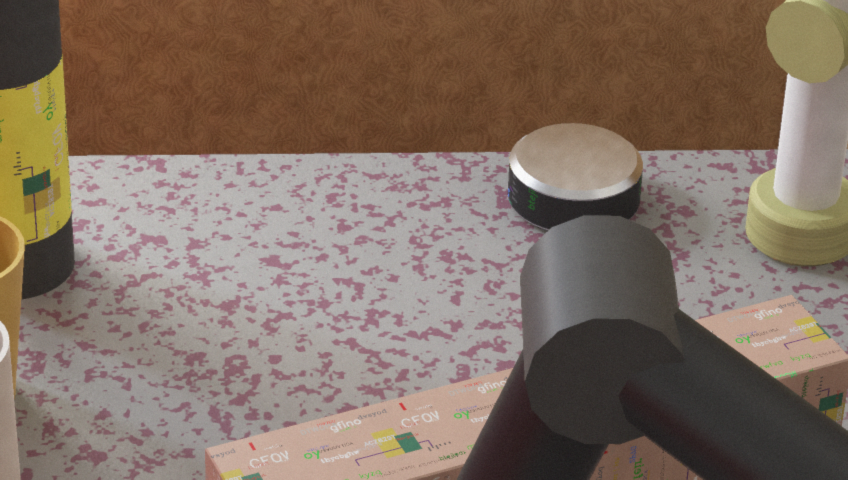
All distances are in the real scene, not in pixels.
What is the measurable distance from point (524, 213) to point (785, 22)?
216 mm

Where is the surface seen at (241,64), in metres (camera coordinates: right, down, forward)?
(-0.130, -0.125, 1.889)

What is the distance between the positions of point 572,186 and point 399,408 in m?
0.443

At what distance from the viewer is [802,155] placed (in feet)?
5.300

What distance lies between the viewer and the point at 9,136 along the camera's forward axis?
5.020 feet

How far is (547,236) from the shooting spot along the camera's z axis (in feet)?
3.150

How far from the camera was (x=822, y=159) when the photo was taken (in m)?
1.615

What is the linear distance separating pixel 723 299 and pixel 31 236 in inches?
16.57

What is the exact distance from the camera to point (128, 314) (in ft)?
5.215

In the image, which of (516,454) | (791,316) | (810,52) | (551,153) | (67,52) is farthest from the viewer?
(67,52)

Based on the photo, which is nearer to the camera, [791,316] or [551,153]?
[791,316]

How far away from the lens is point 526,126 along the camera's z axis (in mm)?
1934

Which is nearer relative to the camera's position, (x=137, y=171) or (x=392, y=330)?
(x=392, y=330)

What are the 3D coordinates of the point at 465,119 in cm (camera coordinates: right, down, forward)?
(3.0, -8.8, 192.7)

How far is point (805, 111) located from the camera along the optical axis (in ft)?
5.243

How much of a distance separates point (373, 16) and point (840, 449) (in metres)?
1.011

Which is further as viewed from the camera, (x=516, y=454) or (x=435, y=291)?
(x=435, y=291)

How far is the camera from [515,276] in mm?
1631

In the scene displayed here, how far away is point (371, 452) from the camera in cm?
120.9

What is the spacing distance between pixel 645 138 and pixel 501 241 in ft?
1.037

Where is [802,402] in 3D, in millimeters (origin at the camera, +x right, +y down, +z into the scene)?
(132, 57, 920)

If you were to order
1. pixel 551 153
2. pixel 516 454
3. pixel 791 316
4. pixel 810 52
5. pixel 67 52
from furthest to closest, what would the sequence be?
pixel 67 52 → pixel 551 153 → pixel 810 52 → pixel 791 316 → pixel 516 454

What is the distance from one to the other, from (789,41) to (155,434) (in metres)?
0.440
